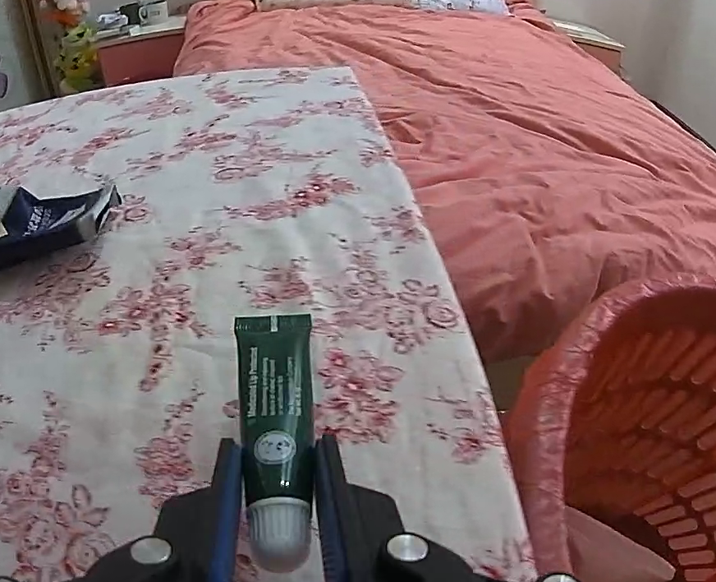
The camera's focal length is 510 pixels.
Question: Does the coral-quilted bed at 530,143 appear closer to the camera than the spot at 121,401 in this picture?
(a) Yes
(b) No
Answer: b

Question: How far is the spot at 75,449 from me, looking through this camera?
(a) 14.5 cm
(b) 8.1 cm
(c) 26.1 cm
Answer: a

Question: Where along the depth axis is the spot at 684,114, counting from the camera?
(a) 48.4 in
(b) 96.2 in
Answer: b

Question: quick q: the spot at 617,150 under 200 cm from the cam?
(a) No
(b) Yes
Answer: b

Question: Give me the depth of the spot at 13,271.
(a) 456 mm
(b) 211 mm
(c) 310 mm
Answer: b

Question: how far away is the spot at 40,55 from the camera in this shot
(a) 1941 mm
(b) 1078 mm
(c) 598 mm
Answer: a

